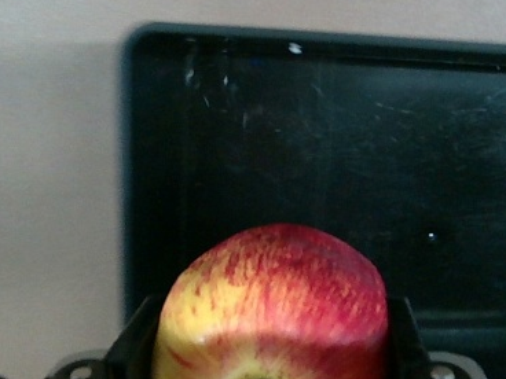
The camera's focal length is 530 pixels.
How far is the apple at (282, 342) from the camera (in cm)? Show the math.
Physical size ≈ 5.8 cm
Endpoints: (156, 342), (388, 342)
Apparent size = 388 - 156 = 232 px
Distance = focal length × physical size / apparent size = 530 × 5.8 / 232 = 13.2 cm
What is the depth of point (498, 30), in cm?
30.6
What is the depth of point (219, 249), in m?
0.15
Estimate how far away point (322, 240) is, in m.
0.15
